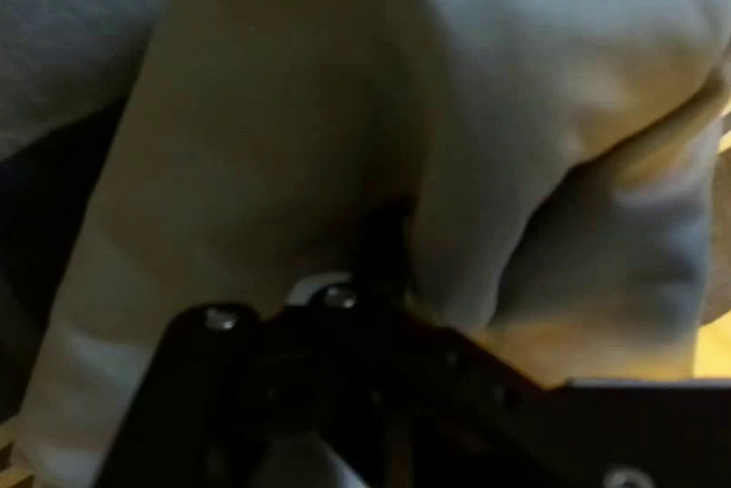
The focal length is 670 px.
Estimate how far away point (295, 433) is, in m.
0.10
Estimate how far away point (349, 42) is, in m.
0.12
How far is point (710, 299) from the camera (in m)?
0.25
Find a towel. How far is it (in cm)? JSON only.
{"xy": [453, 59], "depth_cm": 11.3}
